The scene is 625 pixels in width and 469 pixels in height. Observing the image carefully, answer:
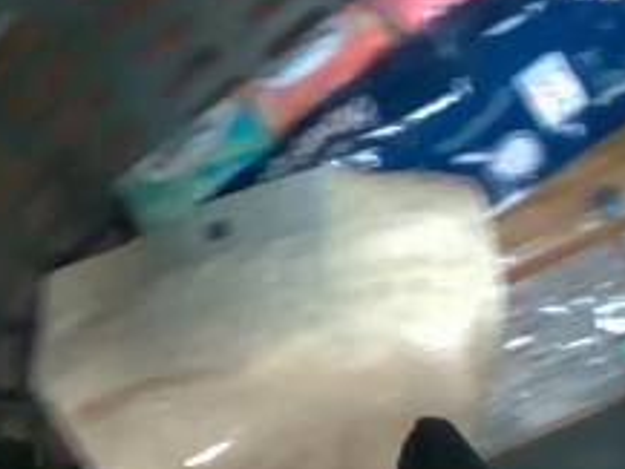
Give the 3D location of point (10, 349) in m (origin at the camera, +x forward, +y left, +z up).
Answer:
(0.317, 0.105, -0.040)

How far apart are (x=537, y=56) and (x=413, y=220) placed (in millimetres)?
64

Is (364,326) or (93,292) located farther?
(93,292)

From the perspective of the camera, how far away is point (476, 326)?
309mm

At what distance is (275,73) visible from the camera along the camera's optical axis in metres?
0.325

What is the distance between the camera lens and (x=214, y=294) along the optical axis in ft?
1.031

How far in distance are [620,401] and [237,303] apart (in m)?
0.129

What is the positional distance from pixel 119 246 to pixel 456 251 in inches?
4.64

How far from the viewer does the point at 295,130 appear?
12.80 inches

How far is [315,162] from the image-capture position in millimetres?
321

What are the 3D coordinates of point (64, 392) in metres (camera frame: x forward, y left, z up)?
(0.316, 0.085, -0.054)

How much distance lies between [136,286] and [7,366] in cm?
5.2

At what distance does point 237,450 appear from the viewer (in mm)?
310

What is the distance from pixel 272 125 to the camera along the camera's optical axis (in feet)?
1.073

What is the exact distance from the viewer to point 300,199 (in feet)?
1.045

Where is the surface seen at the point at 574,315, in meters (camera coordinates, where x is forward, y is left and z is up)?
(0.323, -0.082, -0.025)

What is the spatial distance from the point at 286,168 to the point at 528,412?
0.369 ft

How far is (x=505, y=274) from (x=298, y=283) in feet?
0.222

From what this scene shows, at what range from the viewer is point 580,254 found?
0.323 meters
